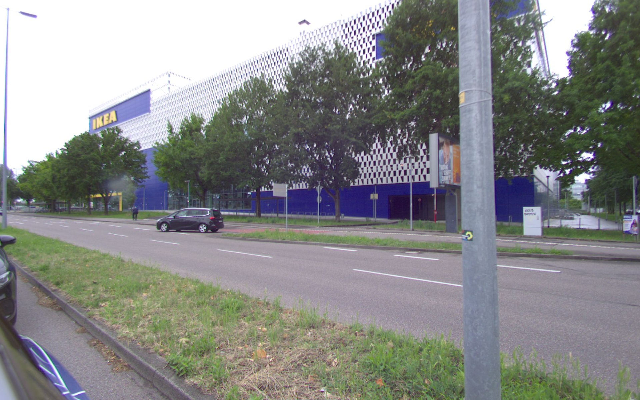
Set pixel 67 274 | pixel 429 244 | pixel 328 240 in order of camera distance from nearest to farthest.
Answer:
1. pixel 67 274
2. pixel 429 244
3. pixel 328 240

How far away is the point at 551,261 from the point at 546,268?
1.78m

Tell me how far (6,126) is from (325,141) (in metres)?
21.0

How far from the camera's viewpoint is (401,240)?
578 inches

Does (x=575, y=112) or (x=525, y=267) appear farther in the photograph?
(x=575, y=112)

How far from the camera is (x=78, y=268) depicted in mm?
7241

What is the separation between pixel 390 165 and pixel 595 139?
25.6 meters

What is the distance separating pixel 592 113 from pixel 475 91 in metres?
23.0

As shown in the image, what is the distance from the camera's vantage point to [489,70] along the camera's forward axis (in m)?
1.88

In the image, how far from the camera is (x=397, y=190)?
139ft

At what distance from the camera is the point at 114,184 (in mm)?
61900

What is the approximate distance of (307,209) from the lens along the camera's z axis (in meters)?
51.2

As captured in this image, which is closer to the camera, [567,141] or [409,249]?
[409,249]

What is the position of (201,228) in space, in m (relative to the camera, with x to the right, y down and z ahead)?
(-7.44, 1.92, 21.84)

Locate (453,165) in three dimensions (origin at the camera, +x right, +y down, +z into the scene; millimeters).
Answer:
(7987, -1844, 19156)

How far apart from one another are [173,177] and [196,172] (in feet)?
13.6

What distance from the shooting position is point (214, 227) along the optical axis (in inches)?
859

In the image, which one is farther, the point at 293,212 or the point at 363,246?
the point at 293,212

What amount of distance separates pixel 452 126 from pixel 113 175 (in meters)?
57.4

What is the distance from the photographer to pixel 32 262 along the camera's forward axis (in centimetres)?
810

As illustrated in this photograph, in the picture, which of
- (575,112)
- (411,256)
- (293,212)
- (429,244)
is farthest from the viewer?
(293,212)

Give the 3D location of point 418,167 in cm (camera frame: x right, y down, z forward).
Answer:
(1272, -374, 4080)

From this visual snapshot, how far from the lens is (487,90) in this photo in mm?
1885
